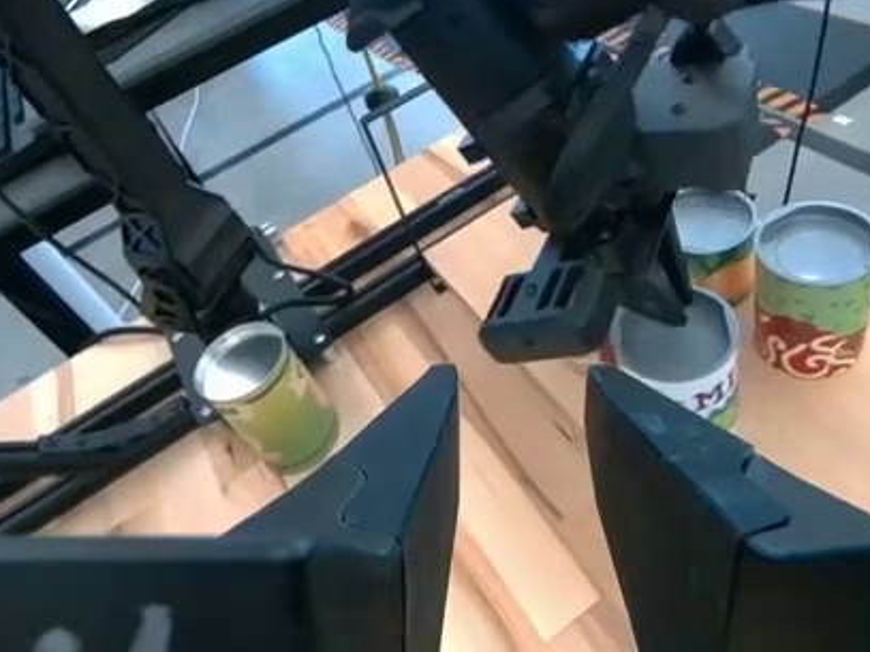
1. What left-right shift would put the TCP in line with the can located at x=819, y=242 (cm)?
18.5 centimeters right
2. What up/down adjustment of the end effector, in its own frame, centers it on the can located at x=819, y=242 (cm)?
6.3 centimeters down
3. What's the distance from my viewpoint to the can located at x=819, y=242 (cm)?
38.1 centimeters
